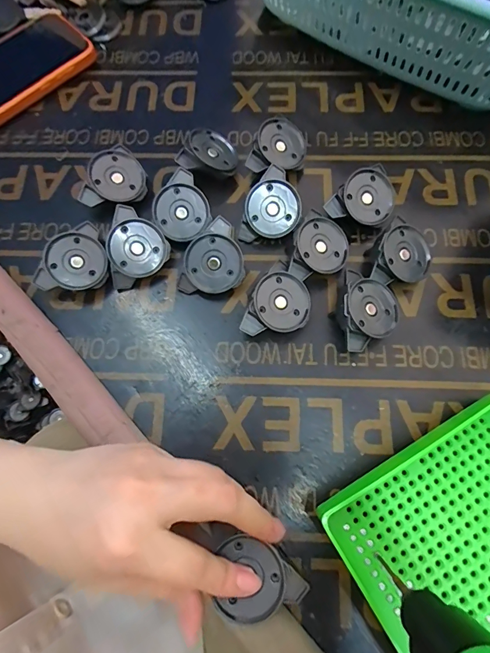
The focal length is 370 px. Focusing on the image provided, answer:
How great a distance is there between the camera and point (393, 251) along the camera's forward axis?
267mm

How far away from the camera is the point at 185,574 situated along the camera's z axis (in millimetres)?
175

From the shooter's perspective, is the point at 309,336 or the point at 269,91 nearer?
the point at 309,336

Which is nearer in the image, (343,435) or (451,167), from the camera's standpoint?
(343,435)

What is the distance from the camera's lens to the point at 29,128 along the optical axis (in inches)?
13.34

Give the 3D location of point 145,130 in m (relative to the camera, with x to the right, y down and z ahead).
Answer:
(-0.090, -0.177, 0.331)

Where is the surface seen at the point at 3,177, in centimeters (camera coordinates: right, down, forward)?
(-21.1, -13.1, 32.0)

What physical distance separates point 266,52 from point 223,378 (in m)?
0.32

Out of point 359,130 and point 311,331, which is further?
point 359,130

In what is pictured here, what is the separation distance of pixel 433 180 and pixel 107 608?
0.43 m

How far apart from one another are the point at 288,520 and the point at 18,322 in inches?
9.25

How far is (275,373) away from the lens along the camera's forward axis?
0.26 m

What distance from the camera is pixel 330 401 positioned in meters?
0.26

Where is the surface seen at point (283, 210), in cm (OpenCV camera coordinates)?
(3.0, -9.0, 28.4)

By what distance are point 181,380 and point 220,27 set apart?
35.7cm

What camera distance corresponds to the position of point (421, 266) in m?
0.27

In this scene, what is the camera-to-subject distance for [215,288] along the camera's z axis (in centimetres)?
27.2

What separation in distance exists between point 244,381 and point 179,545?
112mm

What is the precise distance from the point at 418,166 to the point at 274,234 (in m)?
0.14

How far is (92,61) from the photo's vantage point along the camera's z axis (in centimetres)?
35.0

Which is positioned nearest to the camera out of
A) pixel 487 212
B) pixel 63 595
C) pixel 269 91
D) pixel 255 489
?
pixel 255 489

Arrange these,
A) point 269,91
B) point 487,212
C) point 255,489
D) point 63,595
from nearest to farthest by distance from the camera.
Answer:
1. point 255,489
2. point 63,595
3. point 487,212
4. point 269,91

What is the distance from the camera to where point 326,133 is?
1.069ft
